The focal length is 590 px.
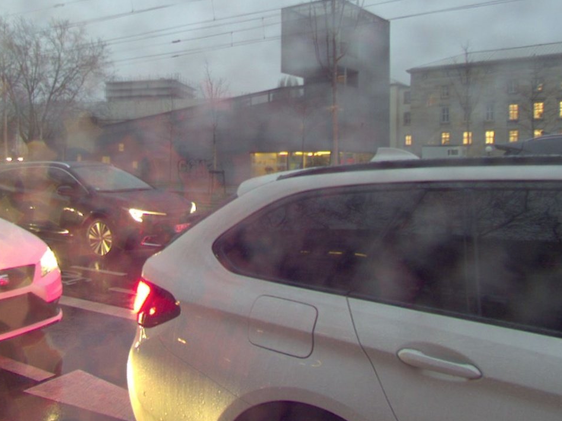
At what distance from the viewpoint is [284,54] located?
4520cm

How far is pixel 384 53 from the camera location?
50.2 metres

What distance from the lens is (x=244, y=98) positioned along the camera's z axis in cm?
4746

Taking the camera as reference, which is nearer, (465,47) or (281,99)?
(465,47)

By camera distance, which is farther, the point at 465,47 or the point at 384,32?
the point at 384,32

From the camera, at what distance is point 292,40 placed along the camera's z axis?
148ft

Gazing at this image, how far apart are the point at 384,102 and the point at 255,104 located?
10.9 metres

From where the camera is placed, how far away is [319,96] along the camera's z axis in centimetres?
4387

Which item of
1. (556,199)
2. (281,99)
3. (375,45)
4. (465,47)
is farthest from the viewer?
(375,45)

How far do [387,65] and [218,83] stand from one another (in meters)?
28.6

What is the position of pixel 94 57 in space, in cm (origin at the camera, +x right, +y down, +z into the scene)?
(-2401, -1923, 7301)

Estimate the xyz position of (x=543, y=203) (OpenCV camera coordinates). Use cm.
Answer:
(77, -3, 196)

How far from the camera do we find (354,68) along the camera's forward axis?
4559cm

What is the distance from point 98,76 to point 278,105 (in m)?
38.9

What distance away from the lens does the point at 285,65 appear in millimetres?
45388

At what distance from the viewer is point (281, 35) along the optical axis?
149ft

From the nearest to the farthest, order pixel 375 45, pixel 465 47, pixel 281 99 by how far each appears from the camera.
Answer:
1. pixel 465 47
2. pixel 281 99
3. pixel 375 45

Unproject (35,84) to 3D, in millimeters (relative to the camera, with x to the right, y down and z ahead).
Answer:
(-29028, -14455, 65889)

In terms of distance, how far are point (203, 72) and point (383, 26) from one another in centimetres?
2849

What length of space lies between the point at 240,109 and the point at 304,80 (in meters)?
5.68

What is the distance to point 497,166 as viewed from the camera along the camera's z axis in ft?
6.51

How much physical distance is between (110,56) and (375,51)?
39.1m
